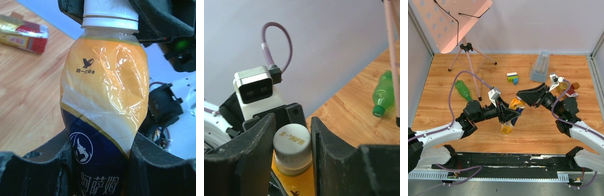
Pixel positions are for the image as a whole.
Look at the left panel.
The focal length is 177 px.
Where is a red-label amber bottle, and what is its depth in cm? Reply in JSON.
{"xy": [14, 32], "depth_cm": 42.4}
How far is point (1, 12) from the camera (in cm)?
52.7
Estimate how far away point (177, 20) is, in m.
0.100
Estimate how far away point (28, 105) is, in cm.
37.9
